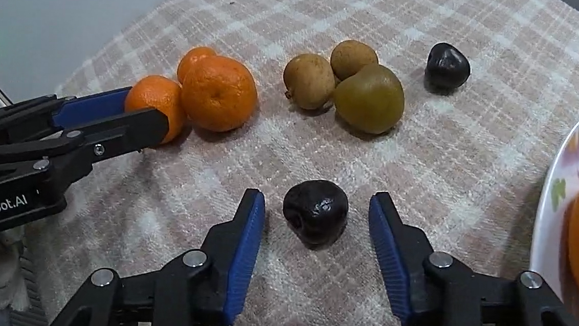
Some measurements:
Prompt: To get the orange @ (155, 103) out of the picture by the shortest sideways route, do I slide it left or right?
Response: left

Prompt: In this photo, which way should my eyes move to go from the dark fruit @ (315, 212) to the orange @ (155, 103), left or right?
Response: left

